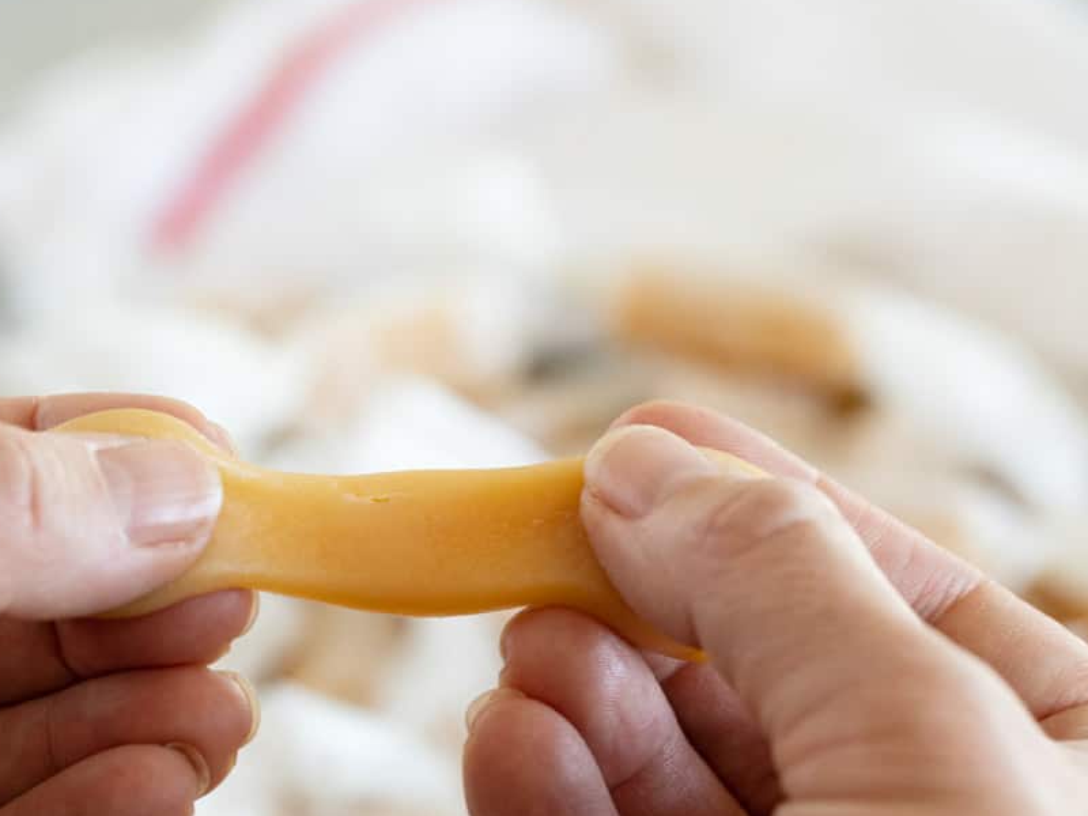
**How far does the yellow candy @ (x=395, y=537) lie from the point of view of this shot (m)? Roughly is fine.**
The depth is 0.22m.

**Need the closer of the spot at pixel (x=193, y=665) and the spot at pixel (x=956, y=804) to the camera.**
The spot at pixel (x=956, y=804), it seems.

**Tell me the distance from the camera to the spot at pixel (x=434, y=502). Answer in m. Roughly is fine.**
Estimated at 0.22m.

